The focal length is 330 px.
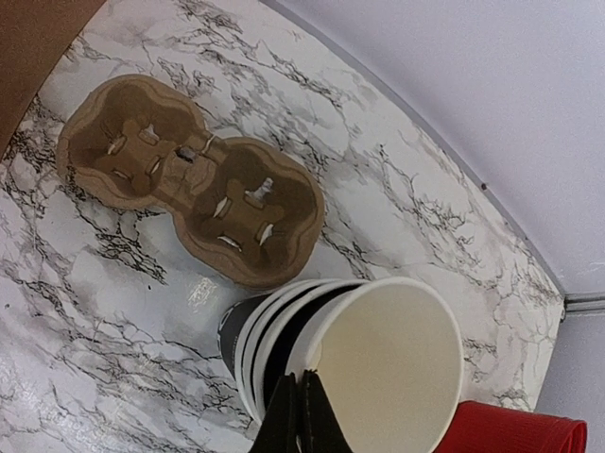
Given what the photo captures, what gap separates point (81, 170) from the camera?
19.8cm

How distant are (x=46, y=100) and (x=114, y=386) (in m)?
0.265

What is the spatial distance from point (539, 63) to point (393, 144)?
198 millimetres

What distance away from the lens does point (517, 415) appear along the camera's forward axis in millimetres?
242

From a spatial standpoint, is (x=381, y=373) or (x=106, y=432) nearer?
(x=381, y=373)

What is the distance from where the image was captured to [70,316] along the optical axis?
0.209 meters

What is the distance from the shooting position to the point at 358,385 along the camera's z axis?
15.3 centimetres

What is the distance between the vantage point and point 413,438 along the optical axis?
0.124m

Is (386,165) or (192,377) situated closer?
(192,377)

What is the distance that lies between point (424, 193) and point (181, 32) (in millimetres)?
329

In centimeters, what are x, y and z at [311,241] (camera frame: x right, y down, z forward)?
(1.3, 1.3, 24.6)

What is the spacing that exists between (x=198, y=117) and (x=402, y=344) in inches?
8.28

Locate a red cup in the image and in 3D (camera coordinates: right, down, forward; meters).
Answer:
[515, 432], at (0.215, 0.203, 0.221)

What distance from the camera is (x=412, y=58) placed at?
34.5cm

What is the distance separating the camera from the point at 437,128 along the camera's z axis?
39.7 centimetres

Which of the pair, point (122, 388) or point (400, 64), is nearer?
point (122, 388)

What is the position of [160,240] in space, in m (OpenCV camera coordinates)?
(-0.109, 0.013, 0.249)

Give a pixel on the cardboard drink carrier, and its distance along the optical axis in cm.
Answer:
(189, 189), 22.5 cm

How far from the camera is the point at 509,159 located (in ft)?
1.211
